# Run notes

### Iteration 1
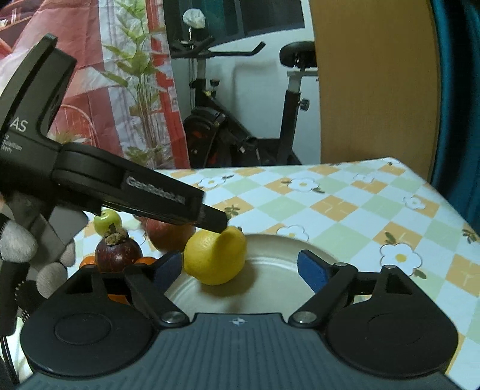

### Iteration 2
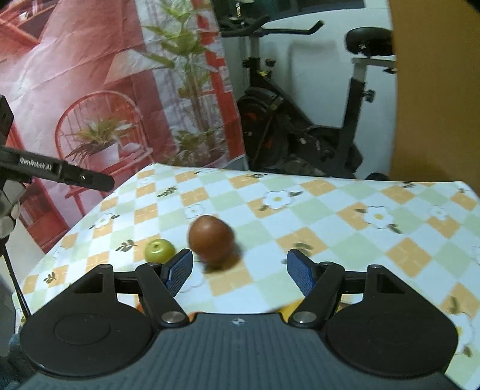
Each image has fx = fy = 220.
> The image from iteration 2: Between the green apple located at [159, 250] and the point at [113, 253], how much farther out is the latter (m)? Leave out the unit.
0.066
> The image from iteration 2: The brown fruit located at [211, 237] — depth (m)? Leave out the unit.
0.270

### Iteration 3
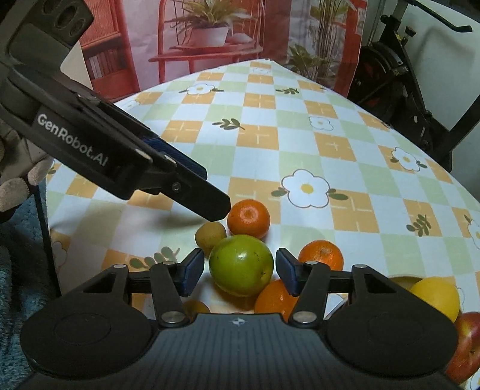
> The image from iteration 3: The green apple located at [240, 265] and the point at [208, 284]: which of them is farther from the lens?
point at [208, 284]

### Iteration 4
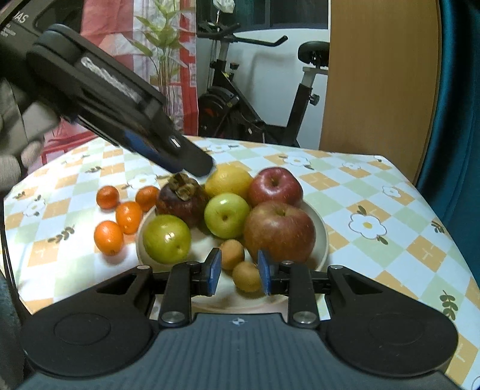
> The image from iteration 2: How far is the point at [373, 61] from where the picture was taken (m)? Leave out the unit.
0.567
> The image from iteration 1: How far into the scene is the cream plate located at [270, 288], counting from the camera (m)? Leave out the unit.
0.195
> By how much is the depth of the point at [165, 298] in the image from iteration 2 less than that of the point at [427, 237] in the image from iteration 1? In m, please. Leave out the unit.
0.139
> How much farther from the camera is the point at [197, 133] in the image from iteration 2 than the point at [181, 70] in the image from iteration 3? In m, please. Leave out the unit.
0.277
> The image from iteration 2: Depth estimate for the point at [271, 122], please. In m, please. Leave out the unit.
1.100
